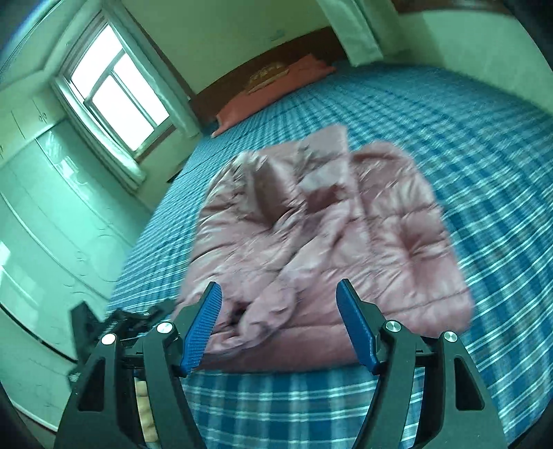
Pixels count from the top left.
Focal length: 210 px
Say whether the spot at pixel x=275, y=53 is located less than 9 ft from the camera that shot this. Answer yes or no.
Yes.
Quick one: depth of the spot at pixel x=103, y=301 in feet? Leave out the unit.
4.6
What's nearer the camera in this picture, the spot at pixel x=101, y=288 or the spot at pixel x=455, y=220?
spot at pixel x=455, y=220
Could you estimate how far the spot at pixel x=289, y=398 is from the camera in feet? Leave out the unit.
0.5
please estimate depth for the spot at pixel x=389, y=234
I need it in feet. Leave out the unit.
0.7
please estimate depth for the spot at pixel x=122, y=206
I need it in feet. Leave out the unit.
6.5
